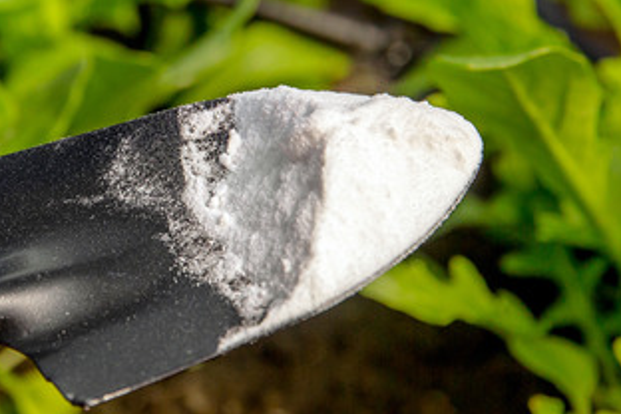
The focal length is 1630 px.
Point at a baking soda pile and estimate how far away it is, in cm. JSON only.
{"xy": [301, 196], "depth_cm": 25.8}
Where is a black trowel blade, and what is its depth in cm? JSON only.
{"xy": [162, 241], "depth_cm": 27.2}
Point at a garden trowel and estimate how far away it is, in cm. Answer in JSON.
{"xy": [60, 263], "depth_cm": 27.2}
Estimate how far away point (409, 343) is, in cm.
38.9
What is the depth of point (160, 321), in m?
0.26
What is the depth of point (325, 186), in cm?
25.4
